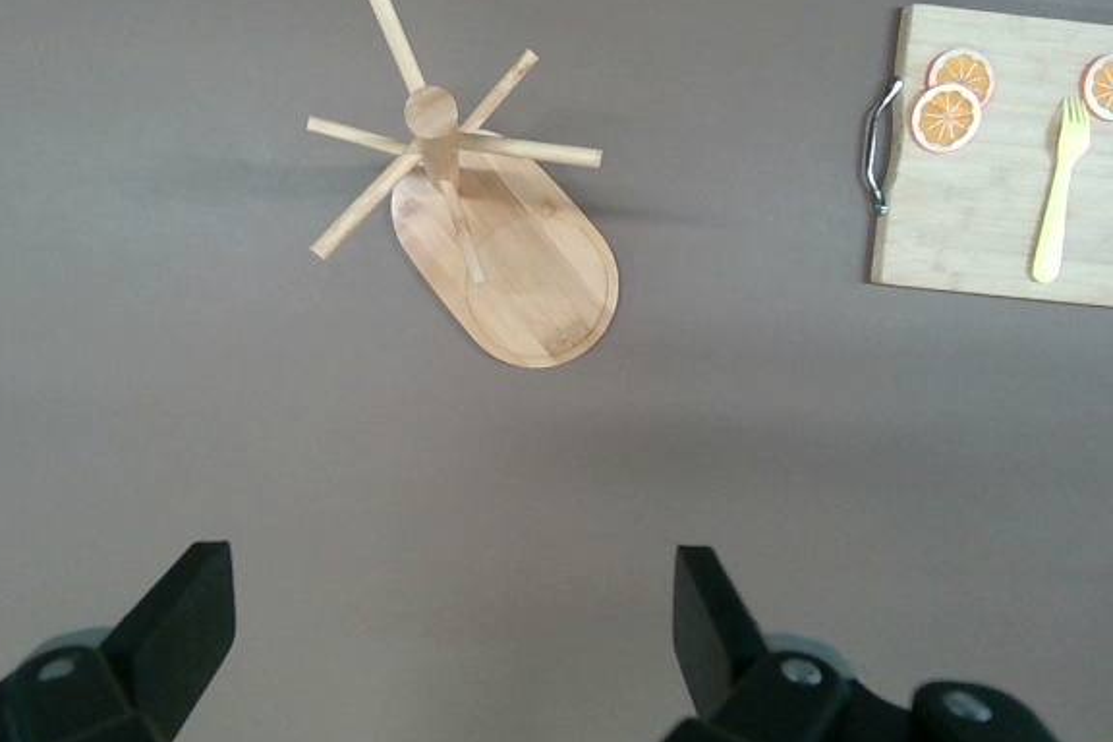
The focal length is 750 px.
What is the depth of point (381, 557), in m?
0.647
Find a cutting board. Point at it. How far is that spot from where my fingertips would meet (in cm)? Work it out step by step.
Where the fingertips would meet: pixel (453, 589), depth ≈ 16.4 cm
Cutting board: pixel (961, 228), depth ≈ 64.0 cm
Ahead = object depth − fingertip depth = 64.0 − 16.4 = 47.6 cm
Right of the fingertips ≈ 40.7 cm
Down from the fingertips ≈ -12.8 cm
Total distance = √(ahead² + right² + down²) = √(47.6² + 40.7² + (-12.8)²) = 63.9 cm
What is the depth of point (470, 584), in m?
0.653
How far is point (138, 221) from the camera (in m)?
0.619
